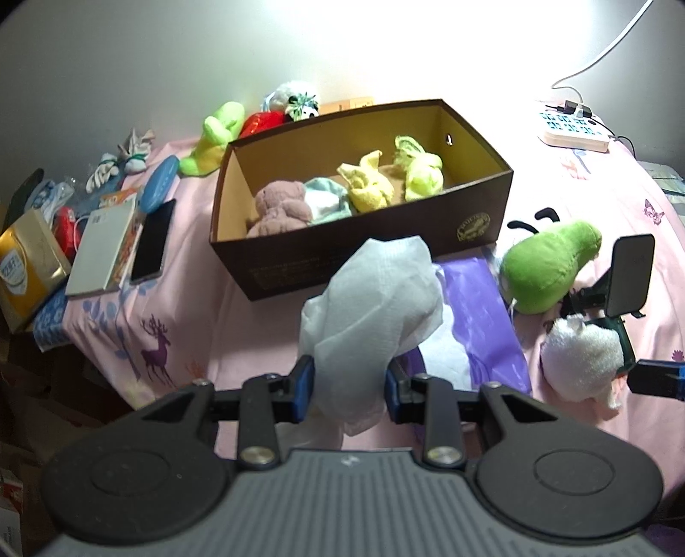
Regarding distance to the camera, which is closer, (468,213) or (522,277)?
(522,277)

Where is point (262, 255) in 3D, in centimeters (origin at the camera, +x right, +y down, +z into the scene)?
(-8.8, -3.0, 30.3)

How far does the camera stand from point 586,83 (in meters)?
0.52

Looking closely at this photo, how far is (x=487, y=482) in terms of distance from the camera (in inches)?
1.80

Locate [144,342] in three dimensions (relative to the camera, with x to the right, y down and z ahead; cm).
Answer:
(-32.0, 8.8, 40.8)

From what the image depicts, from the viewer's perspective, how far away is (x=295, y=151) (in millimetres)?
439

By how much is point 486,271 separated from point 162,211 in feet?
1.79

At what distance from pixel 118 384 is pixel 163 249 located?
10.22 inches

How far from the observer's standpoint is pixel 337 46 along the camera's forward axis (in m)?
0.52

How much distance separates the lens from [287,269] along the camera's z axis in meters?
0.33

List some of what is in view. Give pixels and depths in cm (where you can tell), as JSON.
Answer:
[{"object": "brown box", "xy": [340, 258]}, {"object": "yellow cloth", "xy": [367, 184], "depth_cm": 40.4}, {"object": "phone", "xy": [152, 240], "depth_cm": 47.7}, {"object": "yellow-green cloth", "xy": [419, 171], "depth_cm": 40.9}, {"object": "purple tissue pack", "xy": [475, 312], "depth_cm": 25.9}, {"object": "power strip", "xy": [573, 128], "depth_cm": 46.9}]

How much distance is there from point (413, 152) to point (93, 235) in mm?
657

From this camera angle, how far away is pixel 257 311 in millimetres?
371

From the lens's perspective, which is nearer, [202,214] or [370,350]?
[370,350]

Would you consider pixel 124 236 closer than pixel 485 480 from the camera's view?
No

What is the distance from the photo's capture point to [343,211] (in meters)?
0.41

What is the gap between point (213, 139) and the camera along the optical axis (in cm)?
51.2

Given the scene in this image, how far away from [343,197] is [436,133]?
18.9cm
